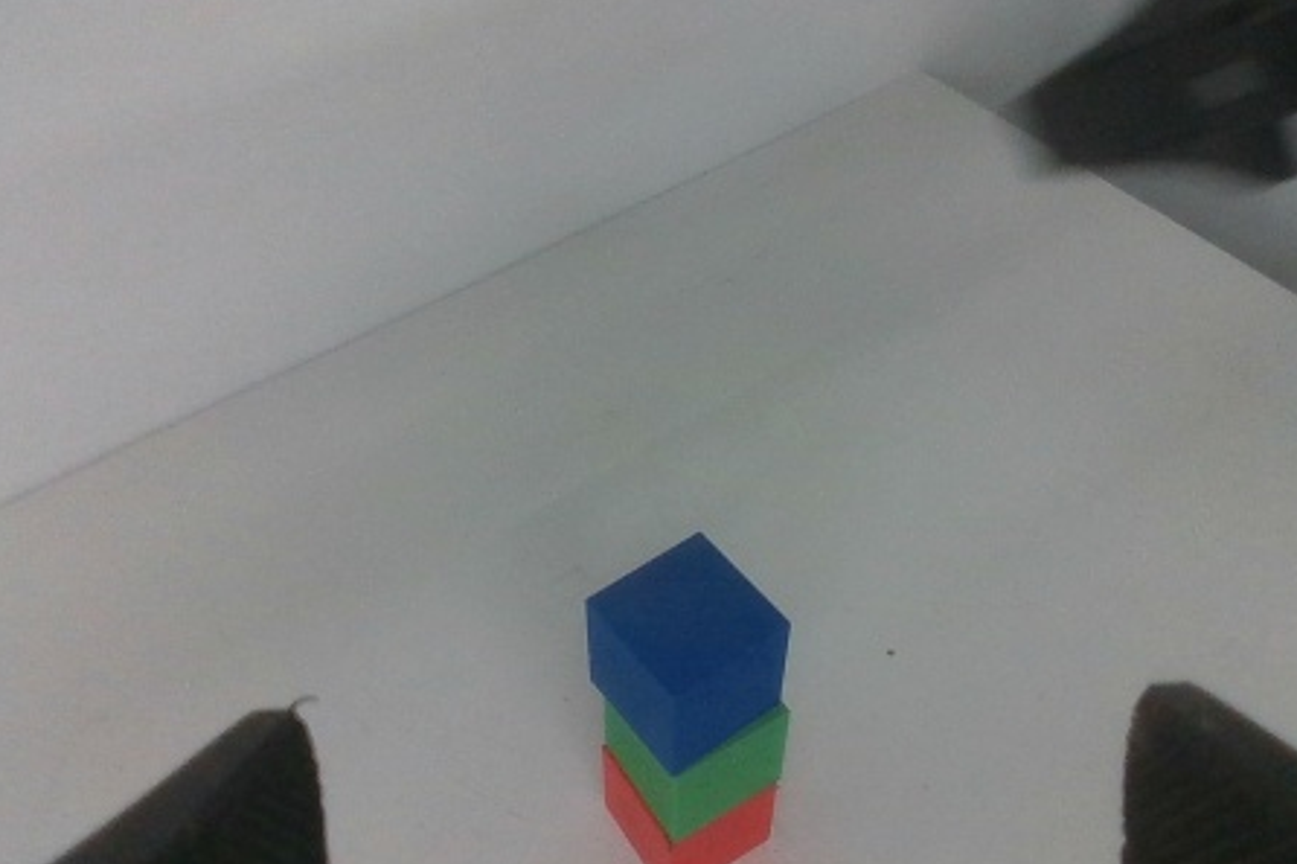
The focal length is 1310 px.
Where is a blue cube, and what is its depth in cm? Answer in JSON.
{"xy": [690, 635], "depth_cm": 43.5}
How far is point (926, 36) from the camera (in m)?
0.913
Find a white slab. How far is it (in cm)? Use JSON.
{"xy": [1065, 472], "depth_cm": 66.6}
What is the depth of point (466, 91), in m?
0.697
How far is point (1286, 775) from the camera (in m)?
0.096
